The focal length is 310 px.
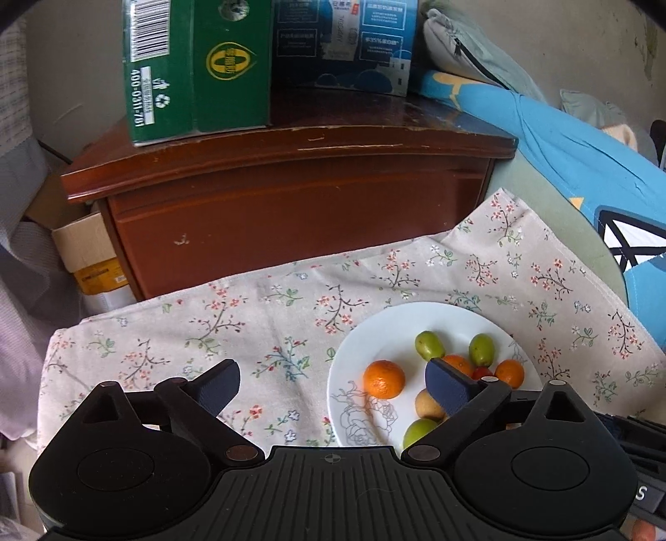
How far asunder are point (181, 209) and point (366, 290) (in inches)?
7.96

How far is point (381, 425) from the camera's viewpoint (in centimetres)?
22.9

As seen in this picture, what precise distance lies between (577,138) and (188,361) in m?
0.471

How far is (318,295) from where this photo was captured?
0.317 m

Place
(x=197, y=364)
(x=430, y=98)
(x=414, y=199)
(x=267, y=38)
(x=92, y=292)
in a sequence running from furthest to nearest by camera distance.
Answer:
(x=430, y=98) → (x=92, y=292) → (x=414, y=199) → (x=197, y=364) → (x=267, y=38)

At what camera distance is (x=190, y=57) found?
15.9 cm

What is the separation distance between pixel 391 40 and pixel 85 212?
606mm

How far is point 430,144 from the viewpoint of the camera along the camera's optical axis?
0.923 ft

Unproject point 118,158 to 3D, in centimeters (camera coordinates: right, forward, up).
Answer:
(-16.9, 18.4, 10.1)

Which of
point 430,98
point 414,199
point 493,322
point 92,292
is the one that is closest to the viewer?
point 493,322

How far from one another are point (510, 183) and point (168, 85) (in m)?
0.406

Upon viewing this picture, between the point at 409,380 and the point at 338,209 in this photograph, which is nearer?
the point at 409,380

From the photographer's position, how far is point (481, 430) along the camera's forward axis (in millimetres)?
69

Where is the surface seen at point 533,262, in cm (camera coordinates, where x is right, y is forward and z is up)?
(24.7, 32.8, 3.1)

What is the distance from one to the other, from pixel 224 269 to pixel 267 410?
158 mm

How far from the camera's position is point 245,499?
0.044 metres

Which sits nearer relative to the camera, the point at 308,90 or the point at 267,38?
the point at 267,38

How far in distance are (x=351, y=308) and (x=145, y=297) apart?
0.228 meters

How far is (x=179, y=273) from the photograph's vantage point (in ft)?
0.970

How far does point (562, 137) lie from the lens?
256 millimetres

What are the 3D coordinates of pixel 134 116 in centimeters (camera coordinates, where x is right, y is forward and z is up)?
(-15.3, 17.6, 13.1)

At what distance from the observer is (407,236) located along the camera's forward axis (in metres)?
0.388

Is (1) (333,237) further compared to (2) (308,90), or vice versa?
(2) (308,90)
